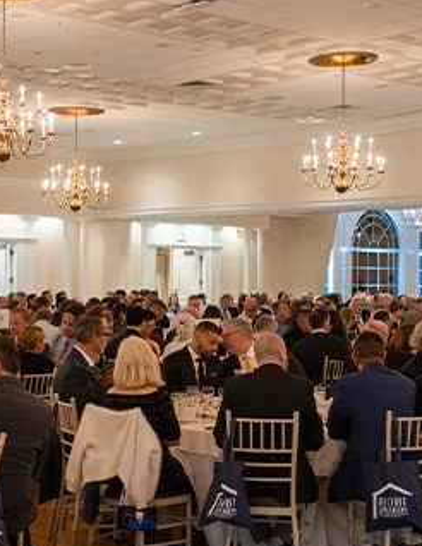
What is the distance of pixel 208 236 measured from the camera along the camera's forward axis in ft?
92.8

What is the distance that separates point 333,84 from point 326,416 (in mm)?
10217

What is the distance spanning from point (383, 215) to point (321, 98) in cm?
1141

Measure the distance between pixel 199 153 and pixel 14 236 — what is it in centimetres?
449

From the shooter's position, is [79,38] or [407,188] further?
[407,188]

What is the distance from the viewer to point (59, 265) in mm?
26590

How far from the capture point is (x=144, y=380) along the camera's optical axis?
664cm

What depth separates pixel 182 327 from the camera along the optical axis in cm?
1080

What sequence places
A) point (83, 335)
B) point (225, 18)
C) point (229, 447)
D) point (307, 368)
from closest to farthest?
point (229, 447), point (83, 335), point (307, 368), point (225, 18)

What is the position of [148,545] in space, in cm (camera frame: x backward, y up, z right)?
(-687, -151, -35)

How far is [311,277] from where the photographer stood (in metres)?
26.4

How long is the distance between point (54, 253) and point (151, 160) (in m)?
3.04

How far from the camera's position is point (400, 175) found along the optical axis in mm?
20134

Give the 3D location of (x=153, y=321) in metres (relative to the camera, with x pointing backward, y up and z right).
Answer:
(-10.31, -0.40, -0.47)

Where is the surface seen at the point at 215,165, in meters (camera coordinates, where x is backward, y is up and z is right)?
(-23.99, 2.03, 0.08)

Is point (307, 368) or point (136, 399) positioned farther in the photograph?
point (307, 368)

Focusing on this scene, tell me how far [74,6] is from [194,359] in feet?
16.2

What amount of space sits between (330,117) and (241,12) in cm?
761

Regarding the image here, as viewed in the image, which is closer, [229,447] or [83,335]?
[229,447]

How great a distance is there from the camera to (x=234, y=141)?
23.2m

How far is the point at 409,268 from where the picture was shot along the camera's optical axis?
29.4m

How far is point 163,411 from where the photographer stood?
263 inches

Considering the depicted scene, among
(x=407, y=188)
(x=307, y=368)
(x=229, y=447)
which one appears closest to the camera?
(x=229, y=447)
